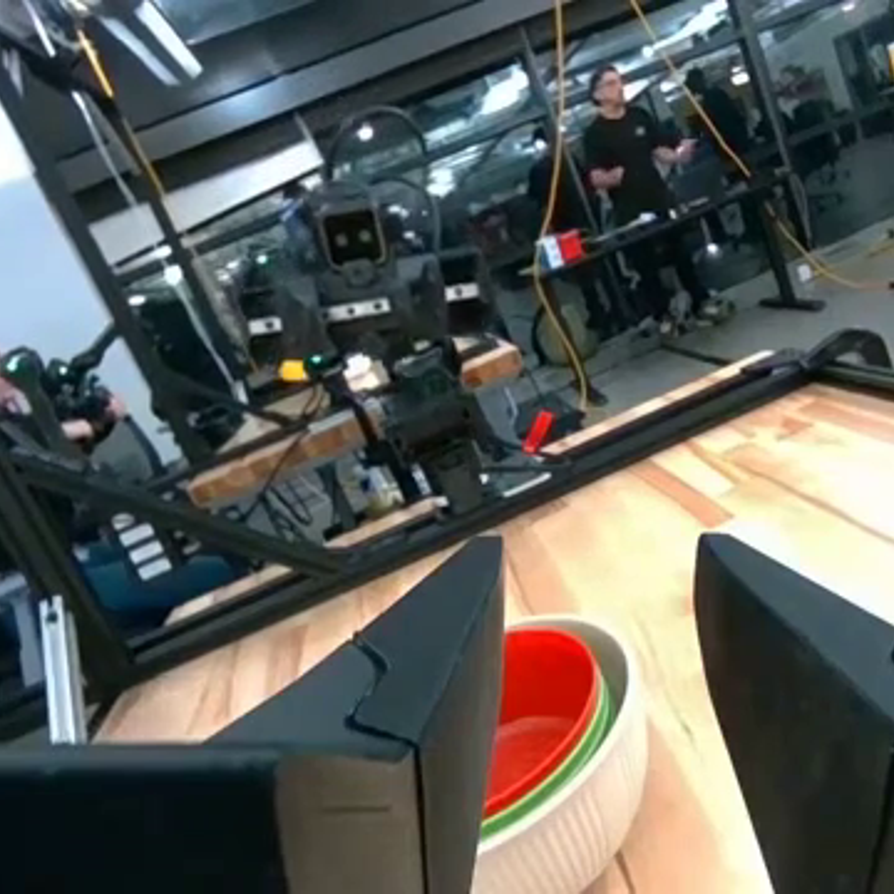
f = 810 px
Operator: Q: in the gripper frame, how should the end effector translate to align with the red bowl located at (x=550, y=666) in cm? A rough figure will do. Use a full sentence.
Robot: Pointing the fingers straight at the red bowl located at (x=550, y=666) calls for a shift of 1 cm to the left and 17 cm down.
Operator: vertical offset of the green bowl located at (x=532, y=798) from the tool axis in the gripper frame in cm? A rough figure will do. Use a full sentence.
Robot: In the gripper frame, the vertical correction needed to align with the green bowl located at (x=532, y=798) is 17 cm down.
Operator: What is the two-direction offset between the gripper axis and the off-white bowl located at (x=550, y=855) in cm? A rough figure will do. Use a full sentence.
Robot: In the plane perpendicular to the gripper's axis, the tool must move to align with the off-white bowl located at (x=550, y=855) by 1 cm to the left and 19 cm down.
Operator: With 22 cm more along my pointing direction, would I still be short of the off-white bowl located at (x=550, y=855)? (yes/no)
Robot: No
Operator: What forward advance puts the fingertips level with the green bowl located at (x=532, y=798) in cm? A rough figure will do. Use a full sentence.
Robot: The approach-axis offset between the TCP and the green bowl located at (x=532, y=798) is 14 cm.
Operator: How far past the fingertips, in the pointing direction, is the red bowl located at (x=550, y=666) in cm? A rough figure will do. Use a full sentence.
Robot: Projected onto the approach axis, the distance from the fingertips to the red bowl located at (x=550, y=666) comes to 21 cm.
Operator: can u tell if the green bowl located at (x=532, y=798) is left or right of gripper
Use a full sentence.
Robot: To reach the green bowl located at (x=532, y=798), the hand has to go left.
